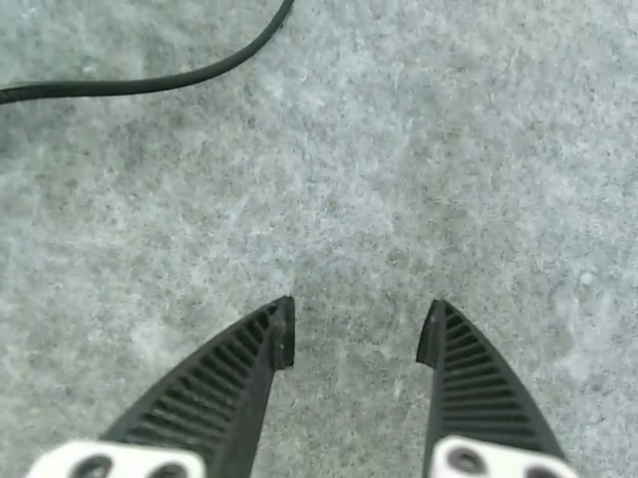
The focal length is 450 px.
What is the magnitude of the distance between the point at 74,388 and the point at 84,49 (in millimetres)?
114

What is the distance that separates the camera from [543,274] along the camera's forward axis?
19.7 centimetres

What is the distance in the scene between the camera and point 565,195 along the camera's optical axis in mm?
205

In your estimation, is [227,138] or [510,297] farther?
[510,297]

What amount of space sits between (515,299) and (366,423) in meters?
0.082

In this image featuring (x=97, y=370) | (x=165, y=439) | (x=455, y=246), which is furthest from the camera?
(x=455, y=246)

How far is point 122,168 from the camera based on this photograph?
15.5cm

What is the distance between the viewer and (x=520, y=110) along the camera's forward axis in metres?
0.203

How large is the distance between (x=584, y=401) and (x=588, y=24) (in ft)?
0.584

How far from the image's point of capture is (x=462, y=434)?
0.260ft

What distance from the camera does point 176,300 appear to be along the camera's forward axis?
0.510 ft

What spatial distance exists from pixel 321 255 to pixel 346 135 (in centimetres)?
4.9

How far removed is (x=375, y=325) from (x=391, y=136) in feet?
0.251

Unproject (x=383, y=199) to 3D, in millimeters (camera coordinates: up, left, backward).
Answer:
(16, -22, -180)

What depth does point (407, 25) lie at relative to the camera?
0.191 m

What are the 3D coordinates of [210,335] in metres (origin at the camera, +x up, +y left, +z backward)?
(-0.033, 0.041, -0.157)

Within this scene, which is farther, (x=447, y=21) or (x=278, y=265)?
(x=447, y=21)

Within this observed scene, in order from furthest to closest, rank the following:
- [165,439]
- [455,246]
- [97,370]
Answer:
1. [455,246]
2. [97,370]
3. [165,439]

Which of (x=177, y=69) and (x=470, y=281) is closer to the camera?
(x=177, y=69)

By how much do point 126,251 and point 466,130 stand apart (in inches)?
5.65

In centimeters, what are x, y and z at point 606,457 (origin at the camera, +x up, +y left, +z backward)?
(-9.6, -12.2, -19.6)

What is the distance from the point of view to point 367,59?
185 mm

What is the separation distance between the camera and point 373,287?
175 mm
